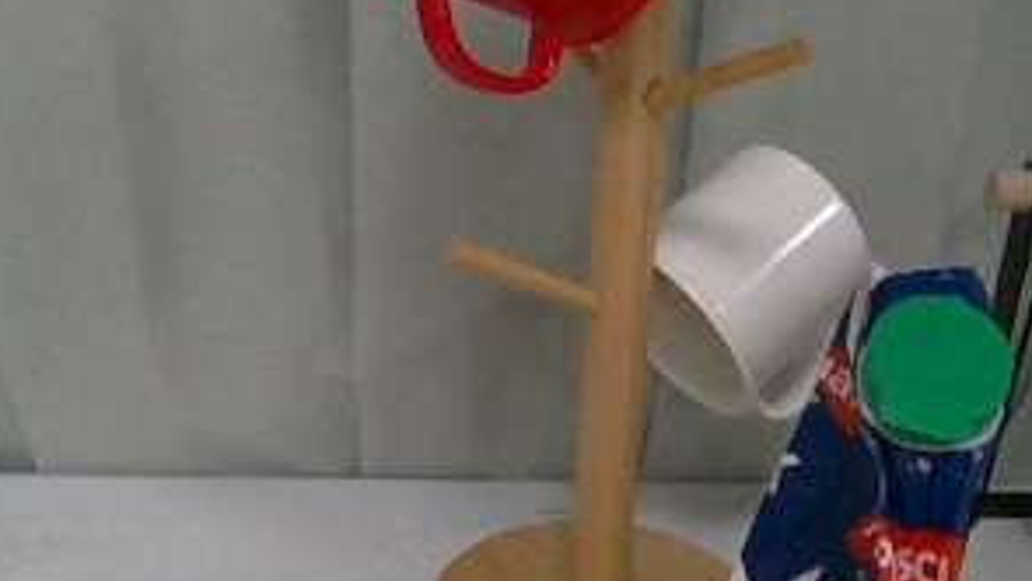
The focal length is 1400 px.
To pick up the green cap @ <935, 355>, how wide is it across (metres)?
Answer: It's about 0.03 metres across.
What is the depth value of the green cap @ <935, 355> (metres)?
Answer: Its depth is about 0.29 metres.
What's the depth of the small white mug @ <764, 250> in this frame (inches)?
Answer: Depth: 18 inches.
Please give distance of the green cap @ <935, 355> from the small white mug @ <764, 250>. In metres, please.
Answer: Looks like 0.18 metres.
